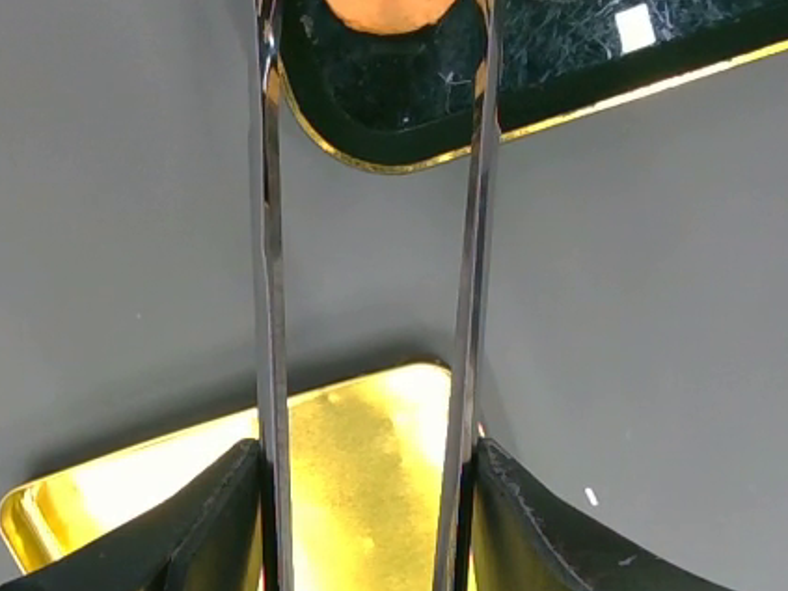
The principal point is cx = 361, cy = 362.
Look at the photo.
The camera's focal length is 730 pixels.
camera frame (x right, y down, z forward): where is the empty gold lid relative to the fingertip point, in cm?
(-10.0, 3.1, 11.9)
